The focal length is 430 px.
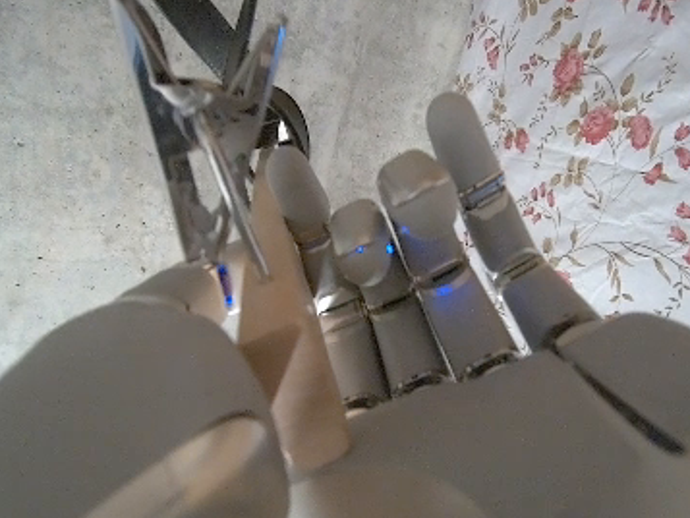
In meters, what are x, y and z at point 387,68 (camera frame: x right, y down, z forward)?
(0.094, -0.372, 0.931)

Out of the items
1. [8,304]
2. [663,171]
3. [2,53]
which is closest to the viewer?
[663,171]

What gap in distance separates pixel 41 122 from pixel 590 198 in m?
0.866

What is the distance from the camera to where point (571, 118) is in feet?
2.126

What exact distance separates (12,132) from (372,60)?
64.3 centimetres

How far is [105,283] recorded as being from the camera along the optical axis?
0.877 m

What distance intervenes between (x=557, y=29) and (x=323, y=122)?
45.9cm

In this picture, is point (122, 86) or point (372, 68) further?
point (372, 68)

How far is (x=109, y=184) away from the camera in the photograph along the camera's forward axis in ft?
2.667

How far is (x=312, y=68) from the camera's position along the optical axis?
87.2cm

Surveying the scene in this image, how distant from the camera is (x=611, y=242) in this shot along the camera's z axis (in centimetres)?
57.4

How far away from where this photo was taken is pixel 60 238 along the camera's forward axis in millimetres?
817

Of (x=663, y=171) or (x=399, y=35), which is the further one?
(x=399, y=35)

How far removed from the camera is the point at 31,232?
0.795 metres

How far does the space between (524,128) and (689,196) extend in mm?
294

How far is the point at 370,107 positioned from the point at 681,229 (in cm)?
63.4

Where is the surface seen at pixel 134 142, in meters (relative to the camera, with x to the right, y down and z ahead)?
(-0.372, -0.189, 0.803)

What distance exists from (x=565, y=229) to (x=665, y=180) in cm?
15.0

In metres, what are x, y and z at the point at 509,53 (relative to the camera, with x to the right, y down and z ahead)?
(0.298, -0.340, 0.771)

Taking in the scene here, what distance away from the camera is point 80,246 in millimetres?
834

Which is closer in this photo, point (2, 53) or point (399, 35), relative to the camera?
point (2, 53)

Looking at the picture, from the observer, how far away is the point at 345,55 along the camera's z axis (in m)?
0.886

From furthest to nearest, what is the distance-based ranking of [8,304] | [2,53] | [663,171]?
[8,304] > [2,53] > [663,171]
